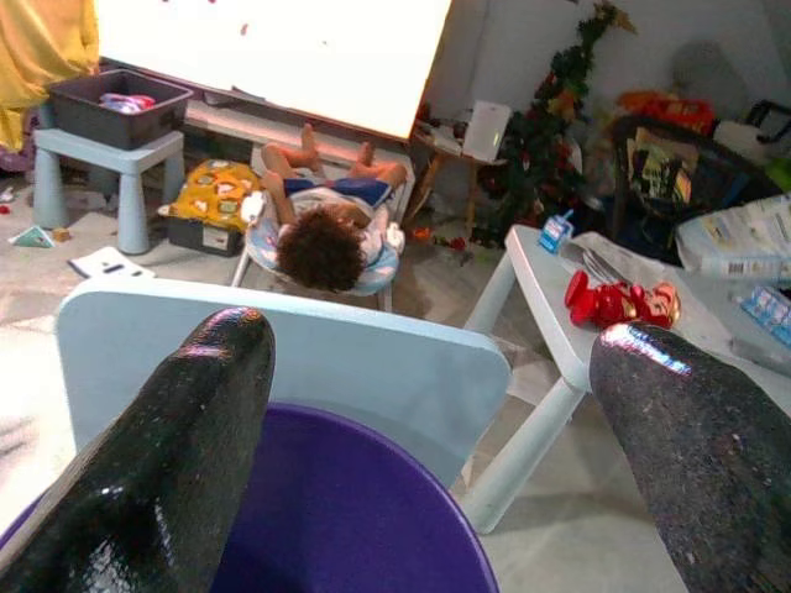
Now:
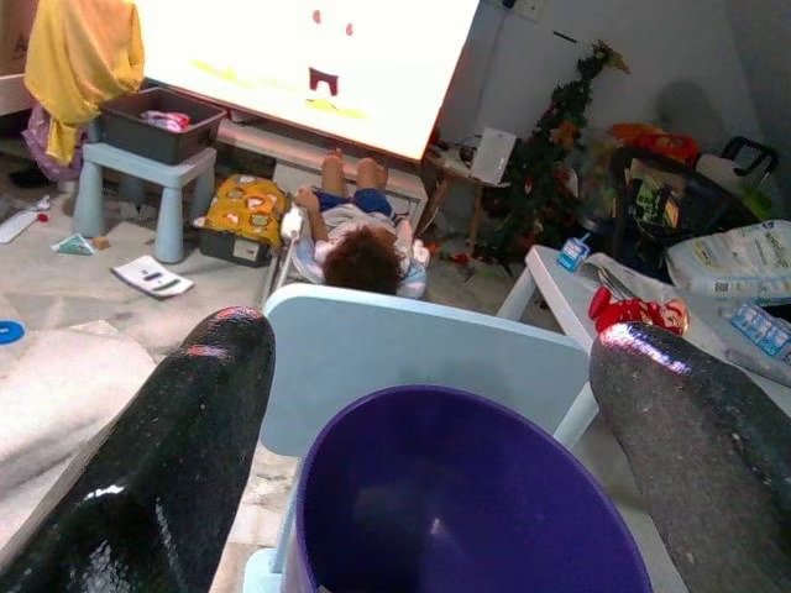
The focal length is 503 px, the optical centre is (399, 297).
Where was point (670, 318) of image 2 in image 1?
[657, 304]
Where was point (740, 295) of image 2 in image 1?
[756, 277]
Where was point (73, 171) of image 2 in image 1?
[27, 159]
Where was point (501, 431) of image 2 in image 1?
[372, 456]
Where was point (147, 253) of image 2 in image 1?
[110, 245]
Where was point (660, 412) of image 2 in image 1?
on the gripper
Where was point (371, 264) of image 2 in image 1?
[323, 247]
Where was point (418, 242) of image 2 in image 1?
[393, 225]
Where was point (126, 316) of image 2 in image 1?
hidden
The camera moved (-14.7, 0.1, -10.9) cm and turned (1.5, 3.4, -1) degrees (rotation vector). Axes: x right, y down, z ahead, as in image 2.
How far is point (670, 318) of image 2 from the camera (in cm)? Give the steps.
In image 1: (657, 304)
Lens distortion: small
Corrected for the turn = (657, 304) rotated by (-1.5, -3.4, 1) degrees = (620, 321)
Shift in x = 620 − 670 = -50 px
Pixels from centre = 620 − 399 = 221 px
Depth = (focal length × move right − pixels from centre × move ahead) ÷ shift = (503 × (-14.7) − 221 × (-10.9)) ÷ (-50) = (-7394.1 − (-2408.9)) ÷ (-50) = -4985.2 ÷ (-50) = 99.7 cm
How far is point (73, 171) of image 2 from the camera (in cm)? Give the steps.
In image 1: (27, 159)
Lens distortion: small
Corrected for the turn = (27, 159) rotated by (-1.5, -3.4, 1) degrees = (-16, 160)
Shift in x = -16 − 73 = -89 px
Pixels from centre = -16 − 399 = -415 px
Depth = (focal length × move right − pixels from centre × move ahead) ÷ shift = (503 × (-14.7) − (-415) × (-10.9)) ÷ (-89) = (-7394.1 − 4523.5) ÷ (-89) = -11917.6 ÷ (-89) = 133.9 cm
